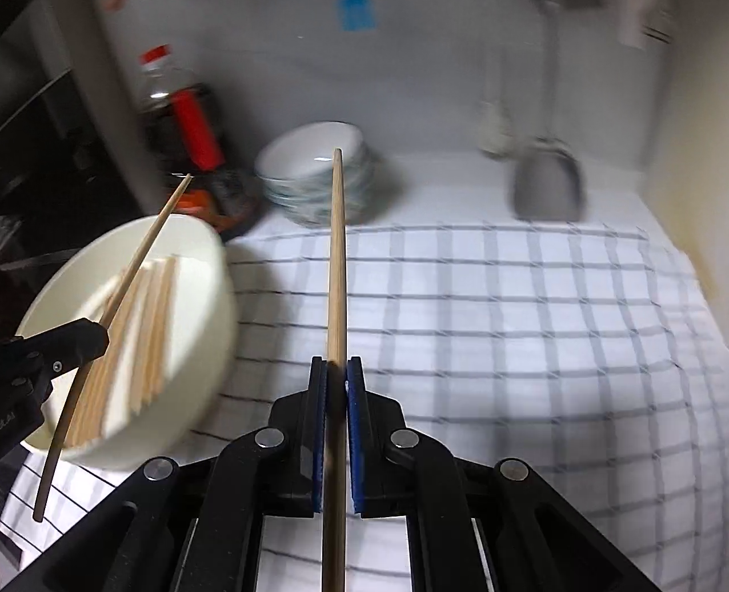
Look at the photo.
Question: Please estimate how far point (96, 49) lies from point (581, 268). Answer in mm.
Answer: 642 mm.

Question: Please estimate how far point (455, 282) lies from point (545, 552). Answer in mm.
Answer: 292 mm.

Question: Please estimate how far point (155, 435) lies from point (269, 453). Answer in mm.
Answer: 203 mm.

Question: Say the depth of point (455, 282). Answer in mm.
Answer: 326 mm.

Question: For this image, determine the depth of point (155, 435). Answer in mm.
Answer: 210 mm.

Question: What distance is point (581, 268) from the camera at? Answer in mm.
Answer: 307 mm.

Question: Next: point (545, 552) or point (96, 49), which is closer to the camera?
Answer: Point (545, 552).

